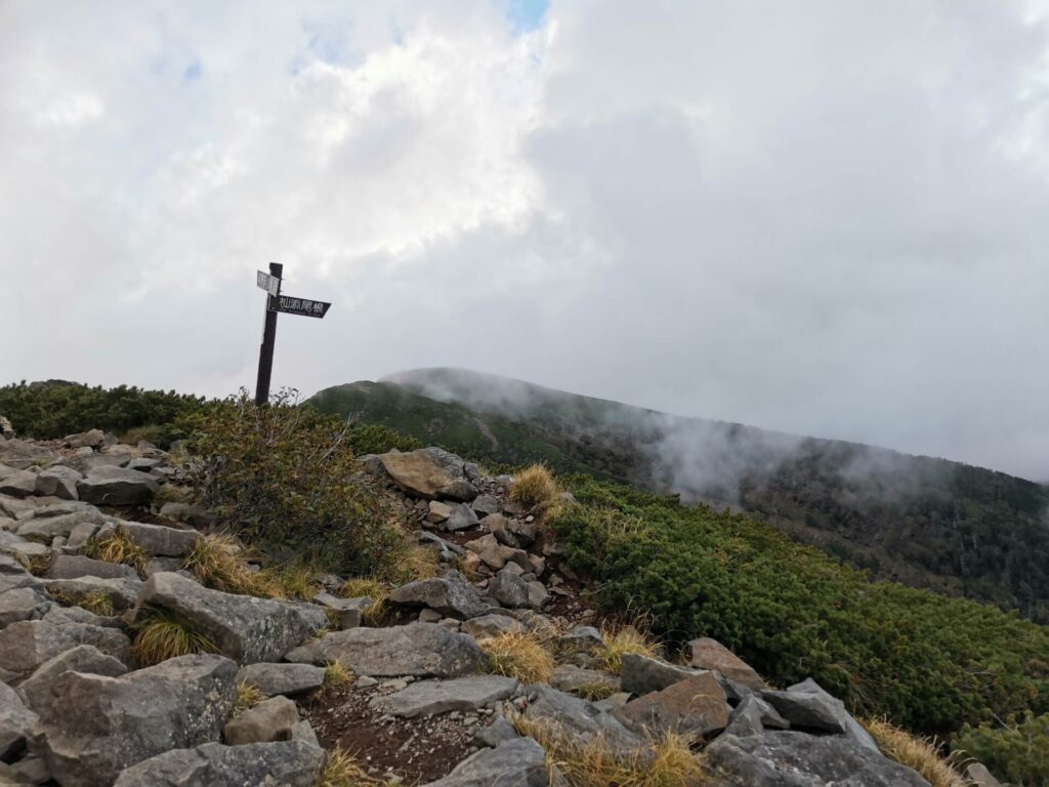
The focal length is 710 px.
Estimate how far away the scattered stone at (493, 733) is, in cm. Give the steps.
Edge pixels: (474, 741), (513, 725)
True size ≈ 30.5 cm
Size in the image = √((513 - 474)² + (741 - 725)²) = 42 px
Distance from the camera = focal length · true size / size in the image = 710 · 30.5 / 42 = 515.6 cm
